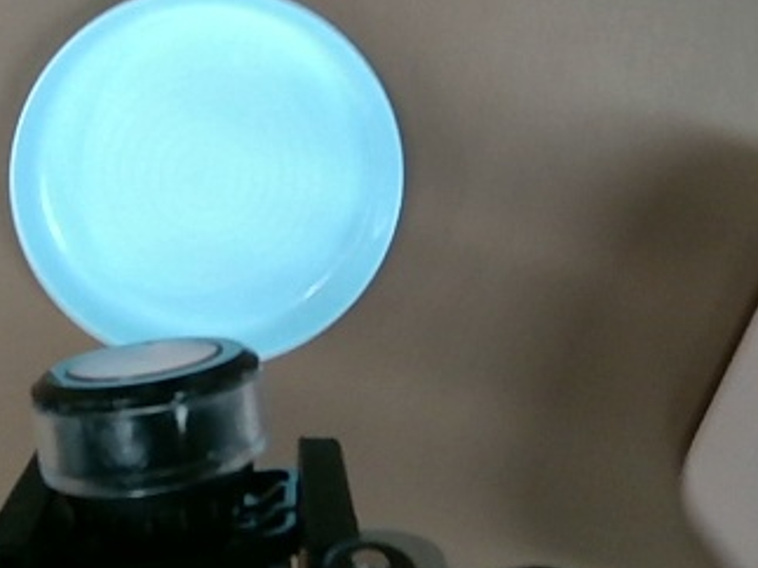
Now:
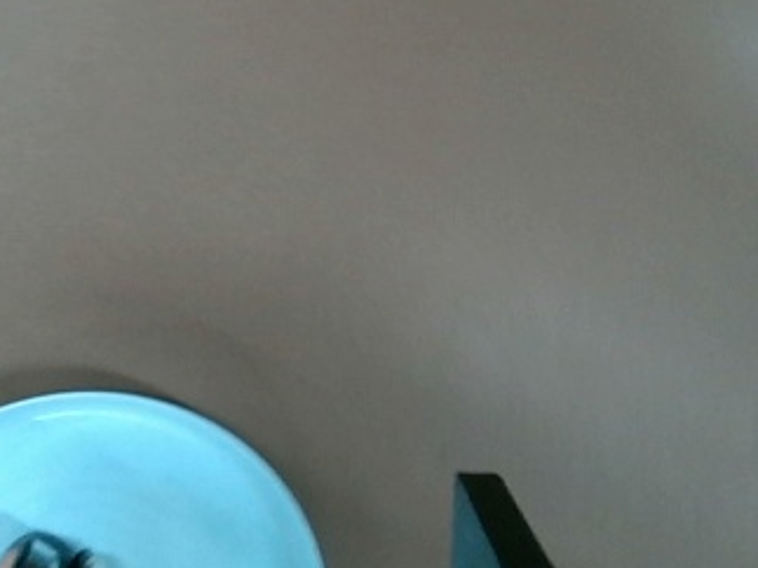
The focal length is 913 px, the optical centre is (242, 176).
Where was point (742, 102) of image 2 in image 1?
out of view
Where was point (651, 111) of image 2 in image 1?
out of view
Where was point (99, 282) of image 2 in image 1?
out of view
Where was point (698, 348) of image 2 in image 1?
out of view
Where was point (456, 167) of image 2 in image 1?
out of view
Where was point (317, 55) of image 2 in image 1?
out of view
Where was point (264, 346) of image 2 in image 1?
out of view
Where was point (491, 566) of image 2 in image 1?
on the gripper
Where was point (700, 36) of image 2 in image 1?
out of view
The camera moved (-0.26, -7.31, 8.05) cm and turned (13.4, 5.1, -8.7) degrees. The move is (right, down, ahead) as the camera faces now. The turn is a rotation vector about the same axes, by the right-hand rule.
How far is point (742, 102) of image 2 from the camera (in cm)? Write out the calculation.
Match in image 1: out of view, so can't triangulate
Depth ≈ 38.9 cm
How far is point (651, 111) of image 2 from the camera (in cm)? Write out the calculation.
Match in image 1: out of view, so can't triangulate
Depth ≈ 38.3 cm
